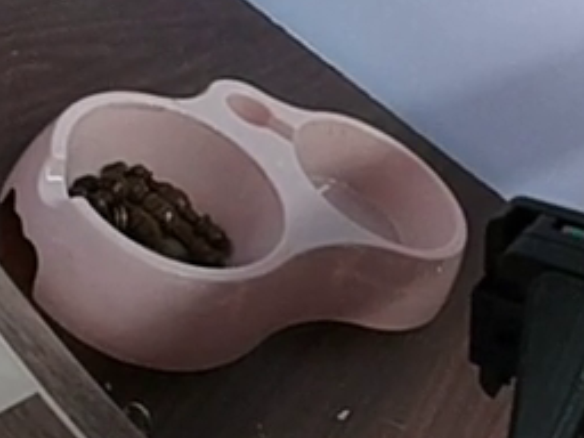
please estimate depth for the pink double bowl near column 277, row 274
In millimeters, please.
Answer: around 377mm
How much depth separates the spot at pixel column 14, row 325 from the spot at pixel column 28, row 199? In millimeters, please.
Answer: around 47mm
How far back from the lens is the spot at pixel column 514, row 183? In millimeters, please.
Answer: around 737mm
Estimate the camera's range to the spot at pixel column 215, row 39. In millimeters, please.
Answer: around 645mm
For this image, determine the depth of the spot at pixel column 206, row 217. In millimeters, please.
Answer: around 432mm
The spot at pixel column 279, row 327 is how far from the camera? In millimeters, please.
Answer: around 416mm
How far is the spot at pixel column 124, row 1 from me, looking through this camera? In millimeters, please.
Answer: around 614mm
